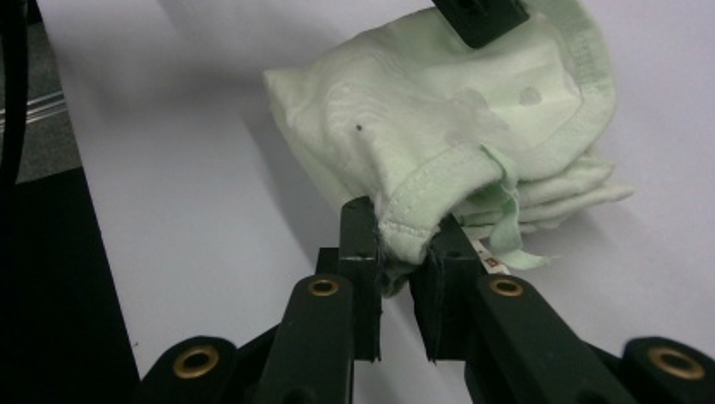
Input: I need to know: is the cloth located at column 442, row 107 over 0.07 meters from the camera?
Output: yes
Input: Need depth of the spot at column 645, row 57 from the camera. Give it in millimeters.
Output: 214
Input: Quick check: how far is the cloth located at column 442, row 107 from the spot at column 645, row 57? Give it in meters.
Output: 0.179
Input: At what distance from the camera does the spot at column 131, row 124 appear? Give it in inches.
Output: 7.1
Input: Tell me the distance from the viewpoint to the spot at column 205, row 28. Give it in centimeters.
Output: 22.3
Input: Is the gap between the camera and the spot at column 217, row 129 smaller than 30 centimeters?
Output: yes
